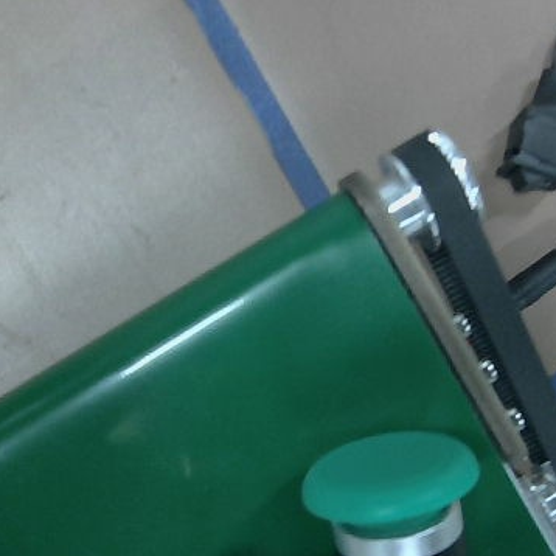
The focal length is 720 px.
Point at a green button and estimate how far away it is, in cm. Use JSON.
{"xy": [384, 485], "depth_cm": 16.7}
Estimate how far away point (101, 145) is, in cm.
24.4
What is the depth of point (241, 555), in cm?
18.3
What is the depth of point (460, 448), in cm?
17.7
